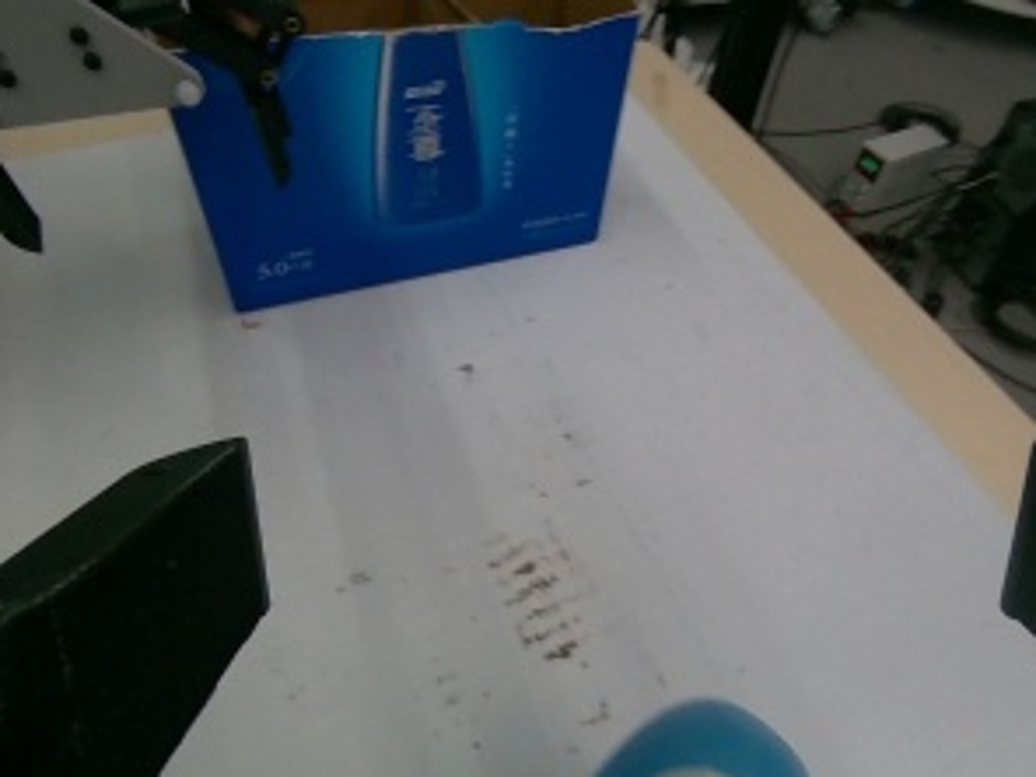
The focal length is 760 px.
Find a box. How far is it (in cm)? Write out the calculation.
Position in the image: (453, 113)
Endpoints: (193, 174), (625, 88)
Apparent span = sqrt((625 - 193)^2 + (174 - 88)^2) = 440 px
Actual span: about 24.5 cm
Depth = focal length * actual span / apparent span = 760 * 24.5 / 440 = 42.3 cm
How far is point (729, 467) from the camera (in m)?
0.428
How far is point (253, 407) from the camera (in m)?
0.424
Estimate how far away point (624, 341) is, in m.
0.483
